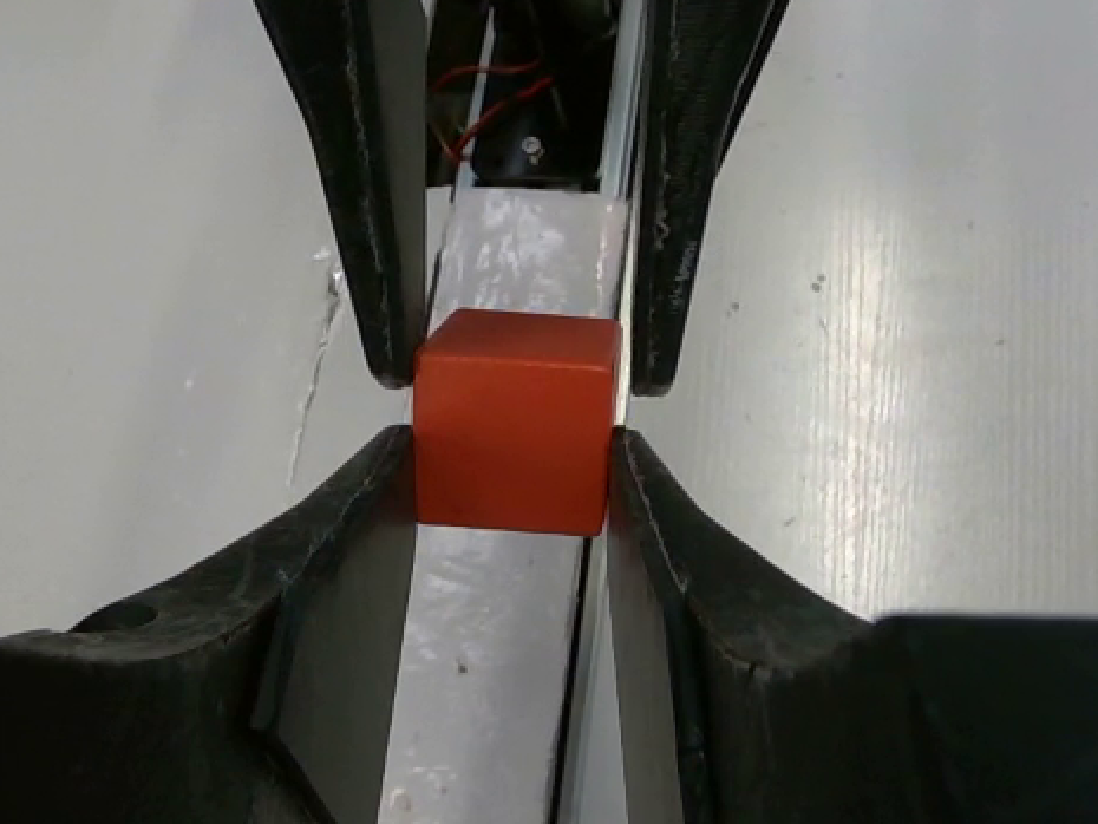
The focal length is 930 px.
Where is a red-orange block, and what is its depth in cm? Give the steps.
Location: (513, 402)
Endpoints: (414, 413), (609, 429)
Size in pixels = sqrt((609 - 414)^2 + (429 - 413)^2) = 196 px
Real size ≈ 3.0 cm
Depth = focal length * real size / size in pixels = 930 * 3.0 / 196 = 14.2 cm
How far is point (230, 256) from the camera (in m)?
0.509
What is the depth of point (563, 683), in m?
0.392
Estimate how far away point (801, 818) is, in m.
0.046
